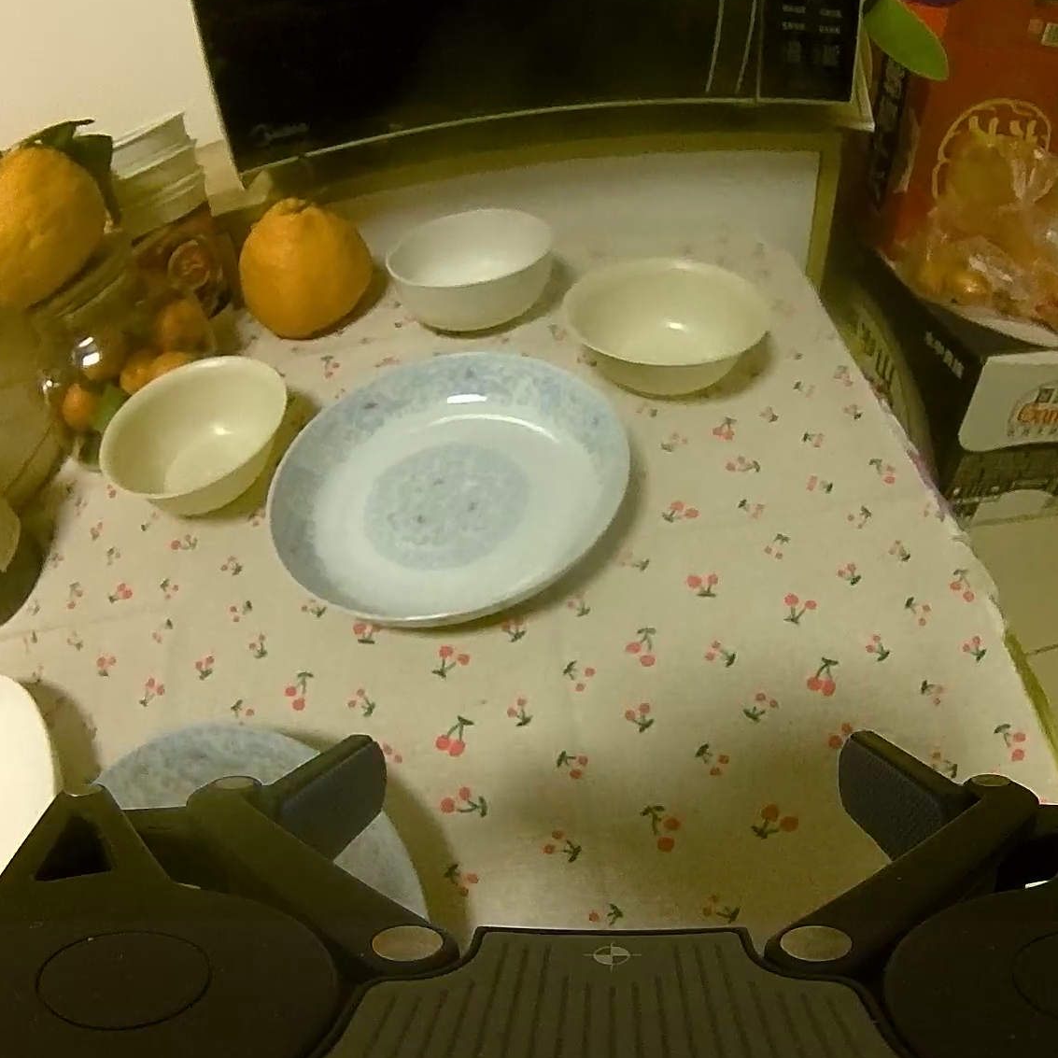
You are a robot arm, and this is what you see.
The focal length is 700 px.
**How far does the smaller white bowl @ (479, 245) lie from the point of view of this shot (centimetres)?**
Close to 44.9 cm.

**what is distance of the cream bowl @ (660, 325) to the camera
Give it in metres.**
The depth is 0.412 m.

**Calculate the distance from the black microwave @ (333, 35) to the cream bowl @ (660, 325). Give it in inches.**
About 11.5 in, straight-line.

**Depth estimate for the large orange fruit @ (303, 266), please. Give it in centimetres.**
Roughly 39.3 cm.

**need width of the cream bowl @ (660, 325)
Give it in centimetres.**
Close to 11.0 cm.

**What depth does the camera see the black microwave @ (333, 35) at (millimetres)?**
314 mm or so.

